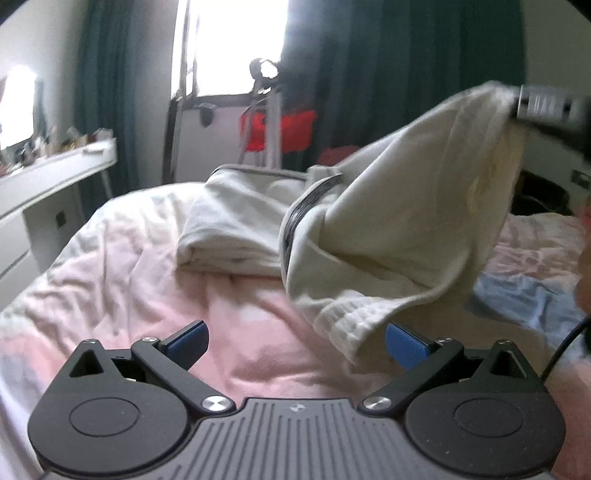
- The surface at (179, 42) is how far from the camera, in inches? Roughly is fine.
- approx. 50 inches
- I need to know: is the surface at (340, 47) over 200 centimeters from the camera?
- no
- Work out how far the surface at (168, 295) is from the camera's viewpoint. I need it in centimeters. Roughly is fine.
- approx. 30 centimeters
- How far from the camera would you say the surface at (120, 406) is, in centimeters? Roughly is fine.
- approx. 5 centimeters
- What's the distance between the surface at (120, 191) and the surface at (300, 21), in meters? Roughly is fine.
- approx. 1.59 meters
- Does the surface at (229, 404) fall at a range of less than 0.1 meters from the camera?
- yes
